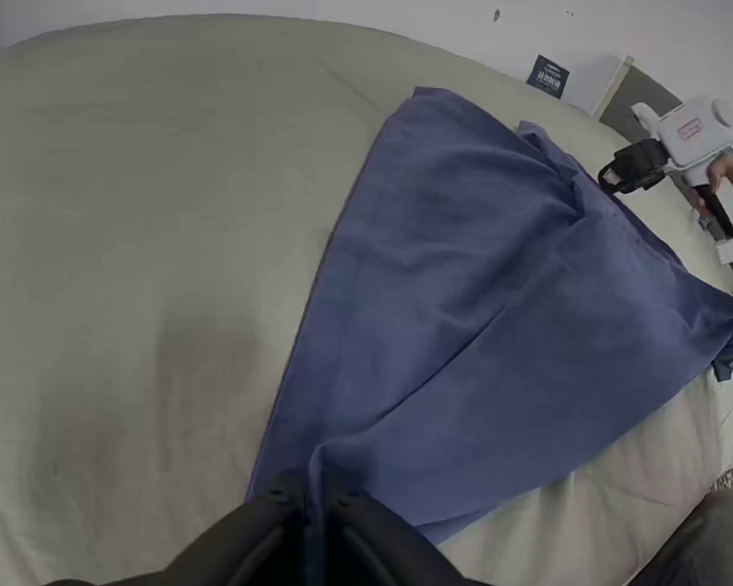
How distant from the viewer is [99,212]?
0.159 m

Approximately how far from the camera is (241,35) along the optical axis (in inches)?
18.46

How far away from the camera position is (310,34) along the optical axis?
0.556 m

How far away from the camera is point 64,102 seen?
22.9 centimetres

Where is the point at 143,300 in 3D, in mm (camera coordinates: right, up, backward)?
(-104, -1, -137)

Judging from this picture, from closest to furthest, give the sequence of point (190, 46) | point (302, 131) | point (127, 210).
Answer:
point (127, 210) → point (302, 131) → point (190, 46)

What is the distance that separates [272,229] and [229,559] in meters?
0.164

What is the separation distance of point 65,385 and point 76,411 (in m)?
0.014

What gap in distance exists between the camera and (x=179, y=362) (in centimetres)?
12.8

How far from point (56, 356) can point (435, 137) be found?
330 mm

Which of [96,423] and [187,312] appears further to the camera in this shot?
[187,312]

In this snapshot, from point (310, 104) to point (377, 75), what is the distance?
190 mm

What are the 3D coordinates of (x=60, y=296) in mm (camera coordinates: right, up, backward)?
(-149, 3, -123)

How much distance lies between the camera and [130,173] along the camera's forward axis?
0.184 m

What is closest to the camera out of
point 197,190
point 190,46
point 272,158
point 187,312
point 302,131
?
point 187,312

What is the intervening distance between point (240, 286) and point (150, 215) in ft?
0.250

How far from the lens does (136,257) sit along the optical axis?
0.490 feet

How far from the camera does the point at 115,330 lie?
12.4 cm

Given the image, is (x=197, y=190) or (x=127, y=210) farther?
(x=197, y=190)

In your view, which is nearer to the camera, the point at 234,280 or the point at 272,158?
the point at 234,280

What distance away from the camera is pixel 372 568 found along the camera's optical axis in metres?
0.059

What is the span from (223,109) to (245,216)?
15.1cm

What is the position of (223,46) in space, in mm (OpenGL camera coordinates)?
(-193, 375, -397)
